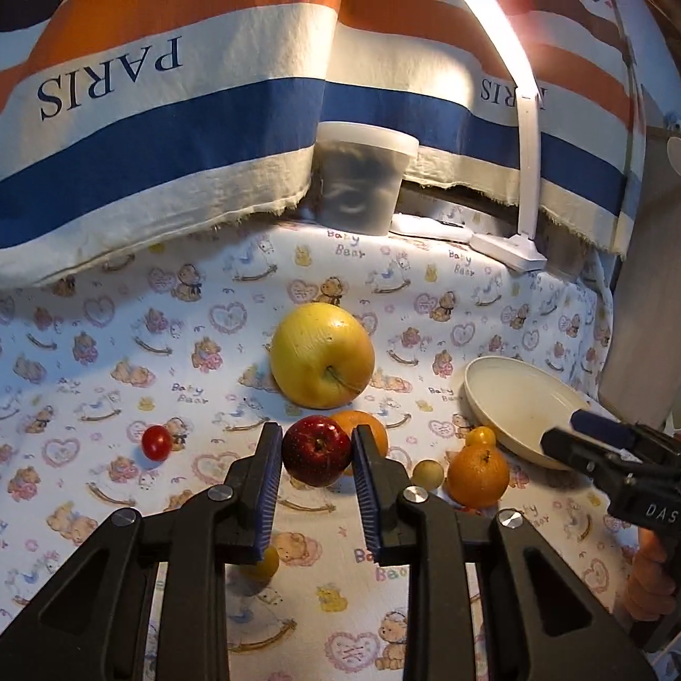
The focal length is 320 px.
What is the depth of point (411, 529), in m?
0.068
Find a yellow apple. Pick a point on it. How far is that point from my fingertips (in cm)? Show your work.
Where the fingertips would meet: pixel (312, 433), depth ≈ 13.1 cm
Yellow apple: pixel (321, 348), depth ≈ 24.8 cm
Ahead = object depth - fingertip depth = 24.8 - 13.1 = 11.7 cm
Right of the fingertips ≈ 0.7 cm
Down from the fingertips ≈ -3.6 cm
Straight-line distance = √(ahead² + right² + down²) = √(11.7² + 0.7² + (-3.6)²) = 12.3 cm
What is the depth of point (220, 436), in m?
0.239
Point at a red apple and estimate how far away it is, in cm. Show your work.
Pixel: (316, 445)
Edge pixels: (293, 424), (338, 478)
Size in the image = √((338 - 293)² + (478 - 424)²) = 70 px
Real size ≈ 2.6 cm
Distance from the camera = focal length × real size / size in the image = 320 × 2.6 / 70 = 11.9 cm
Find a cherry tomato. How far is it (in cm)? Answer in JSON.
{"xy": [156, 440], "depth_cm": 20.1}
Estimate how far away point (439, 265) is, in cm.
30.5
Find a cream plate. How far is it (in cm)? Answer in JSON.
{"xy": [511, 396], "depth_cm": 33.0}
